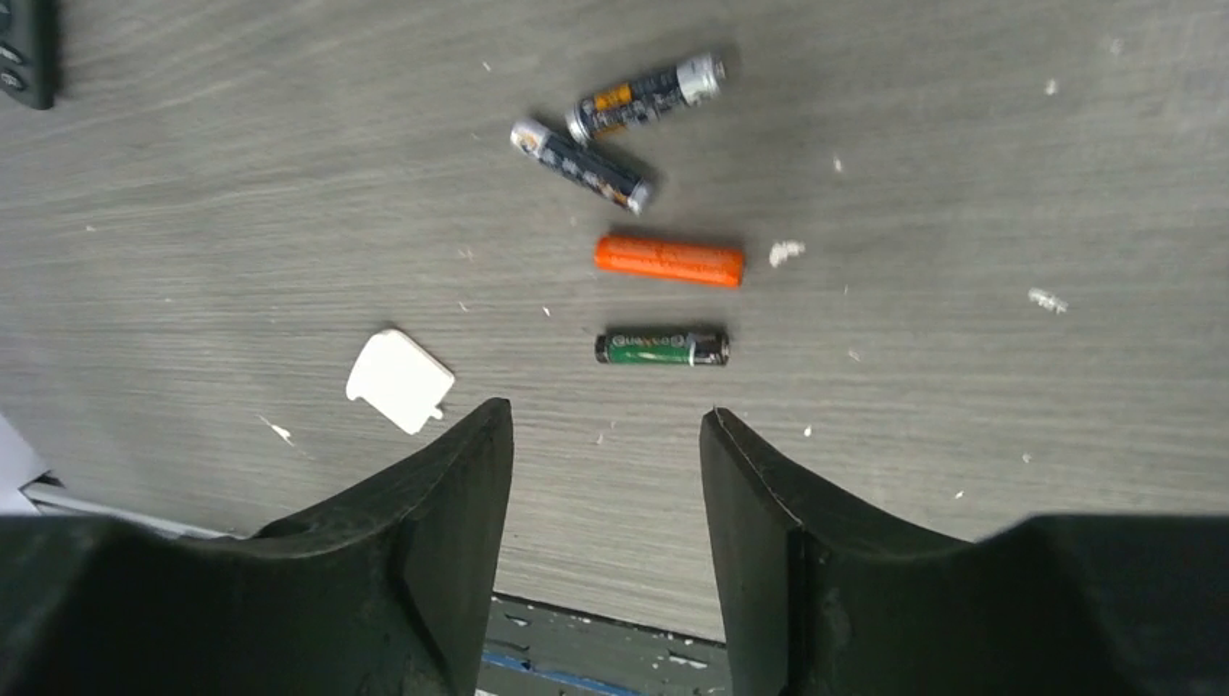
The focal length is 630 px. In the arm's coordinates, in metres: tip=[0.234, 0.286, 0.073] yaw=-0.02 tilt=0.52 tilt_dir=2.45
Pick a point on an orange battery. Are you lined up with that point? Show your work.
Orange battery: at (625, 254)
Where the gripper would land: (685, 311)
Gap right in the image ~ -0.016 m
Gap up in the image ~ 0.021 m
Image right, in the arm's axes = (cos(yaw), sin(yaw)) = (cos(-0.02), sin(-0.02)) = (1.000, -0.020)
Image up, in the arm's axes = (-sin(yaw), cos(yaw)) = (0.020, 1.000)
Move = gap right * image right + gap up * image up = -0.016 * (1.000, -0.020) + 0.021 * (0.020, 1.000) = (-0.016, 0.021) m
Target = tip + move = (0.234, 0.286) + (-0.016, 0.021) = (0.218, 0.307) m
Distance to move = sqrt((-0.016)**2 + 0.021**2) = 0.026 m
Lined up (within 0.02 m)? 0.026 >= 0.02, so no
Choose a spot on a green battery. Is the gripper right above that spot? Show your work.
Green battery: at (667, 347)
Where the gripper would land: (685, 311)
Gap right in the image ~ -0.003 m
Gap up in the image ~ -0.009 m
Image right, in the arm's axes = (cos(yaw), sin(yaw)) = (cos(-0.02), sin(-0.02)) = (1.000, -0.020)
Image up, in the arm's axes = (-sin(yaw), cos(yaw)) = (0.020, 1.000)
Move = gap right * image right + gap up * image up = -0.003 * (1.000, -0.020) + (-0.009) * (0.020, 1.000) = (-0.003, -0.009) m
Target = tip + move = (0.234, 0.286) + (-0.003, -0.009) = (0.231, 0.277) m
Distance to move = sqrt((-0.003)**2 + (-0.009)**2) = 0.009 m
Lined up (within 0.02 m)? 0.009 < 0.02, so yes
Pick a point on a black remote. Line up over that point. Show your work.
Black remote: at (36, 51)
Where the gripper would land: (685, 311)
Gap right in the image ~ -0.242 m
Gap up in the image ~ 0.064 m
Image right, in the arm's axes = (cos(yaw), sin(yaw)) = (cos(-0.02), sin(-0.02)) = (1.000, -0.020)
Image up, in the arm's axes = (-sin(yaw), cos(yaw)) = (0.020, 1.000)
Move = gap right * image right + gap up * image up = -0.242 * (1.000, -0.020) + 0.064 * (0.020, 1.000) = (-0.241, 0.069) m
Target = tip + move = (0.234, 0.286) + (-0.241, 0.069) = (-0.007, 0.355) m
Distance to move = sqrt((-0.241)**2 + 0.069**2) = 0.251 m
Already lined up (within 0.02 m)? 0.251 >= 0.02, so no
